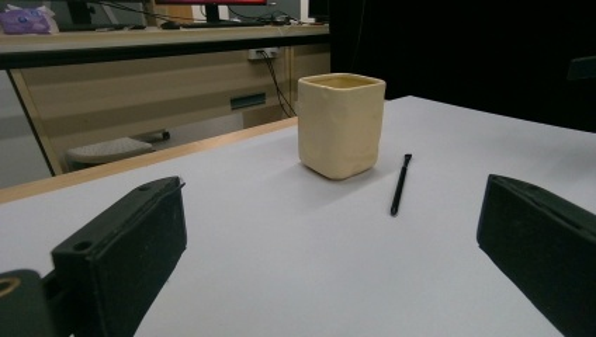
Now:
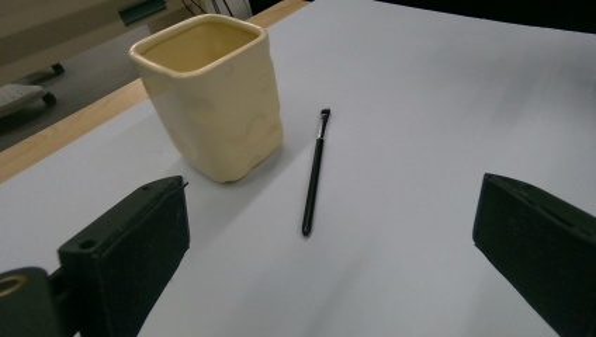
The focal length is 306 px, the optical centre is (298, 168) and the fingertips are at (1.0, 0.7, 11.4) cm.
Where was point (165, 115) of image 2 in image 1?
[302, 124]
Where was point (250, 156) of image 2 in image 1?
[355, 163]
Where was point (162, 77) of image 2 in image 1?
[321, 91]
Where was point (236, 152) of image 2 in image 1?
[348, 155]
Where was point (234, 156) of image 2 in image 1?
[345, 157]
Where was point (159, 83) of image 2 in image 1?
[314, 97]
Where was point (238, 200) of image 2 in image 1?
[338, 191]
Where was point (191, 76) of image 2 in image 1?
[342, 90]
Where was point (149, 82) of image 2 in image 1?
[303, 99]
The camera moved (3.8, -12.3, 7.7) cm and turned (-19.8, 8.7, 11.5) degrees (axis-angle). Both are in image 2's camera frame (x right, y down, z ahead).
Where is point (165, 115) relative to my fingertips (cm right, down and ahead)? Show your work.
In image 1: (302, 124)
Lens distortion: small
Without the rotation = (302, 124) rotated by (19.8, -8.7, -11.5) degrees = (231, 10)
Shift in y = 10 - 115 = -105 px
Pixels from centre = 10 - 168 = -158 px
Depth = (focal length × move down - pixels from centre × move ahead) / shift = (306 × (-12.3) - (-158) × 7.7) / (-105) = (-3763.8 - (-1216.6)) / (-105) = -2547.2 / (-105) = 24.3 cm
Right of the camera = (x - centre x) × depth / focal length = (165 - 298) × 24.3 / 306 = -10.6 cm
Down from the camera = (y - centre y) × depth / focal length = (115 - 168) × 24.3 / 306 = -4.2 cm
From the fingertips = (right, down, depth) - fingertips = (-10.6, -4.2, 24.3) - (1.0, 0.7, 11.4) = (-11.6, -4.9, 12.9) cm
Between the fingers? no
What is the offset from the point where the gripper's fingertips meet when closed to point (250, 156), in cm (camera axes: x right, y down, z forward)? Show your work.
In image 1: (355, 163)
Lens distortion: small
Without the rotation = (355, 163) rotated by (19.8, -8.7, -11.5) degrees = (297, 46)
Shift in y = 46 - 156 = -110 px
Pixels from centre = 46 - 168 = -122 px
Depth = (focal length × move down - pixels from centre × move ahead) / shift = (306 × (-12.3) - (-122) × 7.7) / (-110) = (-3763.8 - (-939.4)) / (-110) = -2824.4 / (-110) = 25.7 cm
Right of the camera = (x - centre x) × depth / focal length = (250 - 298) × 25.7 / 306 = -4.0 cm
Down from the camera = (y - centre y) × depth / focal length = (156 - 168) × 25.7 / 306 = -1.0 cm
From the fingertips = (right, down, depth) - fingertips = (-4.0, -1.0, 25.7) - (1.0, 0.7, 11.4) = (-5.0, -1.7, 14.3) cm
Between the fingers? no
